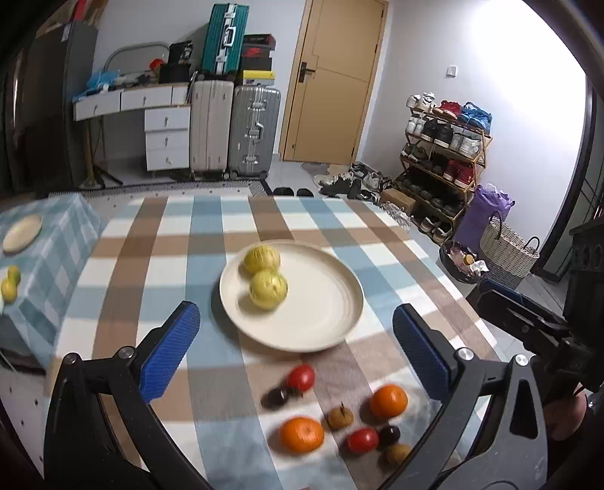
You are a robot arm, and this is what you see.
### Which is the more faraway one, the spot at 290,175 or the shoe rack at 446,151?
The spot at 290,175.

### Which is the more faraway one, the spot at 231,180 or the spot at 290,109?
The spot at 290,109.

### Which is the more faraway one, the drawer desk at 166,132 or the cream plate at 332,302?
The drawer desk.

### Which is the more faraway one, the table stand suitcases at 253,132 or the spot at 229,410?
The table stand suitcases at 253,132.

